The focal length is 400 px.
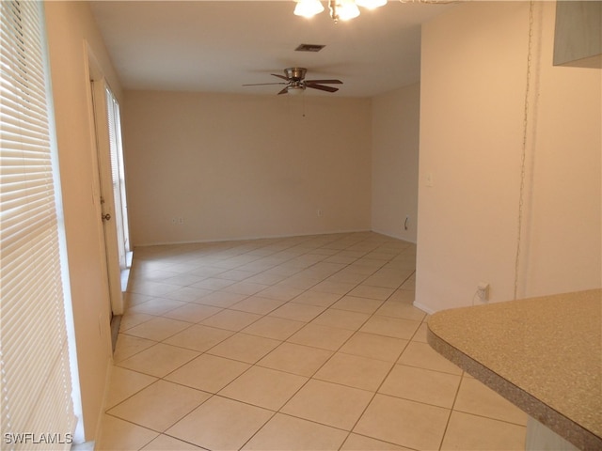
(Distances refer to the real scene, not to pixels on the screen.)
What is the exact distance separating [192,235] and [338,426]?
519 centimetres

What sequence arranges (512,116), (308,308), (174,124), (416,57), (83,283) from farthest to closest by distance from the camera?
1. (174,124)
2. (416,57)
3. (308,308)
4. (512,116)
5. (83,283)

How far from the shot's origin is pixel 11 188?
3.59 ft

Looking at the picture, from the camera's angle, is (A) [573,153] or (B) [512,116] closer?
(A) [573,153]

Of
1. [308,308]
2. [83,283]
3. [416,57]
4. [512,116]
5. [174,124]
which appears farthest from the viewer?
[174,124]

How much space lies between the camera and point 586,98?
2070mm

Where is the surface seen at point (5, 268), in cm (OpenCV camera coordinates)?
(-76, 11, 103)

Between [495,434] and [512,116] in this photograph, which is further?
[512,116]

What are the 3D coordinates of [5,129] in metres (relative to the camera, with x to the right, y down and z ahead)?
(-0.77, -0.25, 1.04)

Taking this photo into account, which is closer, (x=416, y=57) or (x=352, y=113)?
(x=416, y=57)

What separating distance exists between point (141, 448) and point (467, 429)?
1.55 metres

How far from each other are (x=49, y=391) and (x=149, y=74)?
14.8 feet

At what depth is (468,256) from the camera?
298 centimetres

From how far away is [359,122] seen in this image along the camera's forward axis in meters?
7.27

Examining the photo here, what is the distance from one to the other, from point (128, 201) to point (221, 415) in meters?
4.96

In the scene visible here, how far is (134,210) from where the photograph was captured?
6367 millimetres

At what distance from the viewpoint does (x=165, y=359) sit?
8.97 feet

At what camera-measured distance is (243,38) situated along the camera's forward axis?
3557 mm

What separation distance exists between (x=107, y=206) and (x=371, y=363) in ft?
7.69

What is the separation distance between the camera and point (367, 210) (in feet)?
25.0

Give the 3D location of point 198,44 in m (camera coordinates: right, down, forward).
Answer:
(-0.95, -1.67, 3.71)

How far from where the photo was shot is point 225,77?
525 cm

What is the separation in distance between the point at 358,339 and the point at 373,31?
251 cm
